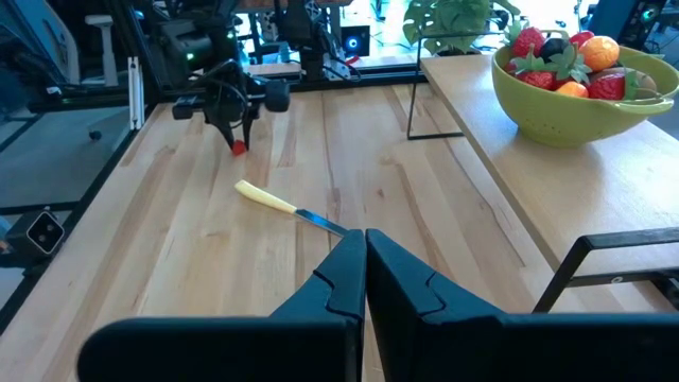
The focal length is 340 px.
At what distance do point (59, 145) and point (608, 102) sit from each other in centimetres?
241.5

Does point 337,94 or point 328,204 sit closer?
point 328,204

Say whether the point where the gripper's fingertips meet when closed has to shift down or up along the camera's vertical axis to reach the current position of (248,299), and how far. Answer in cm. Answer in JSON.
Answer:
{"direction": "down", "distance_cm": 10.6}

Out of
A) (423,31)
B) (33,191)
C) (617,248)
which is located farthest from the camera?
(33,191)

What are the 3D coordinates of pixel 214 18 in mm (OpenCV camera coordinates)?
(-162, -227, 453)

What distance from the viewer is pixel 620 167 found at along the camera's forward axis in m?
0.32

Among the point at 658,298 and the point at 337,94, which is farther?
the point at 337,94

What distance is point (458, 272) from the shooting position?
0.41 metres

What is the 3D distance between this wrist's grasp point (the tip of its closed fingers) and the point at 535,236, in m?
0.22

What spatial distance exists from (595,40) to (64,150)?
2.32 meters

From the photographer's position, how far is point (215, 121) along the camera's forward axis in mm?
547

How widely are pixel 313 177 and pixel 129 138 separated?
1.274ft

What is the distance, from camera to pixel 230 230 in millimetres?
470

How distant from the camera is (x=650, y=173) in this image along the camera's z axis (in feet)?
1.01

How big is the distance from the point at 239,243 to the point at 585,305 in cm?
41.0

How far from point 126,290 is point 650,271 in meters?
0.50

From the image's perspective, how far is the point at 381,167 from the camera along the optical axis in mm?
565

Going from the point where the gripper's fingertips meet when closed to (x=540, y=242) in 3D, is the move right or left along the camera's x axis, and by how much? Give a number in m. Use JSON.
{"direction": "right", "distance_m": 0.148}

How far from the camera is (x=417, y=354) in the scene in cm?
6.3

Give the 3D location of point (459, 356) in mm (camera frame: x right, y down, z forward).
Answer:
(17, 23, 47)

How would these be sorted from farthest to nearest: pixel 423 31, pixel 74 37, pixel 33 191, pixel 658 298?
pixel 33 191 → pixel 74 37 → pixel 423 31 → pixel 658 298

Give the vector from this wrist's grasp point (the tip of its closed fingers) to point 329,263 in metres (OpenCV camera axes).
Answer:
(-0.012, -0.001, -0.029)

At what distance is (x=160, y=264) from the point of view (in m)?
0.43

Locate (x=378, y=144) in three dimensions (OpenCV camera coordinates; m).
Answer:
(0.073, -0.080, 0.613)

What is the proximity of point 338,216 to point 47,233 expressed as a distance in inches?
14.83

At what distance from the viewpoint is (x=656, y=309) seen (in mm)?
360

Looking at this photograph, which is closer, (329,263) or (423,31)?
(329,263)
